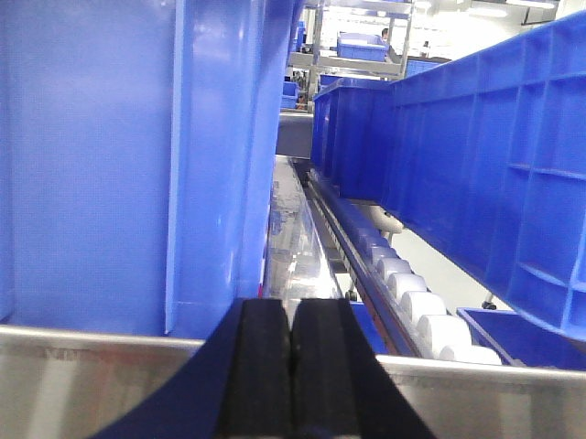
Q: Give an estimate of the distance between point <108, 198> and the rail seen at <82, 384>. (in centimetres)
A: 8.4cm
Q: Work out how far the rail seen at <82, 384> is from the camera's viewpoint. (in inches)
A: 5.1in
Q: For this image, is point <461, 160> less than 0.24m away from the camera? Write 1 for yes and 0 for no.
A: 0
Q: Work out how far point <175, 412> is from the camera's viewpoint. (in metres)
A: 0.069m
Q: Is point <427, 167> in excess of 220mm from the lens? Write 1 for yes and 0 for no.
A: 1
